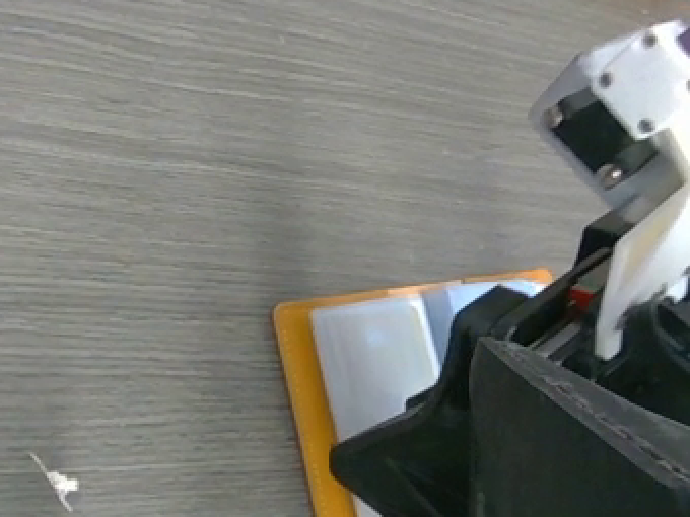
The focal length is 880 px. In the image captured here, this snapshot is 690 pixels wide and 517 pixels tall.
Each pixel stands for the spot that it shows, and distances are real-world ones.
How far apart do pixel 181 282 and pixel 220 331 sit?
0.024m

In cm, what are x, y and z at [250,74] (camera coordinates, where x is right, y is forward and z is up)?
(-4.2, 38.2, 8.1)

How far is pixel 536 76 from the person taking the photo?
48.7 centimetres

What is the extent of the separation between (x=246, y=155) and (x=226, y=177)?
0.049 feet

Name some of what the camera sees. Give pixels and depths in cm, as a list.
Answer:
- holder [366,372]: 35.9 cm

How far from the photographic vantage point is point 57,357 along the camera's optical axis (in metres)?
0.299

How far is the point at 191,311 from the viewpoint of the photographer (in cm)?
33.4

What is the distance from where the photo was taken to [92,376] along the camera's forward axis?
0.999 ft

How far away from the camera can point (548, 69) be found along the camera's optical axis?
49.4 cm

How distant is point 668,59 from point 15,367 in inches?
8.63

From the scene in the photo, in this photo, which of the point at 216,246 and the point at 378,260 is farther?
the point at 378,260

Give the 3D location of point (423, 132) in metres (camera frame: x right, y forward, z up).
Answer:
(0.036, 0.428, 0.060)

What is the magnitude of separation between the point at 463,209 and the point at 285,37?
0.117m

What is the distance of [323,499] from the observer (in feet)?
1.107

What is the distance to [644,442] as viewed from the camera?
0.328ft

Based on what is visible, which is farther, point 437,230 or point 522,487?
point 437,230

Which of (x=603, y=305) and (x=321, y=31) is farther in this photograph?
(x=321, y=31)

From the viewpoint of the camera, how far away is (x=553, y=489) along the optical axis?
11.8 centimetres
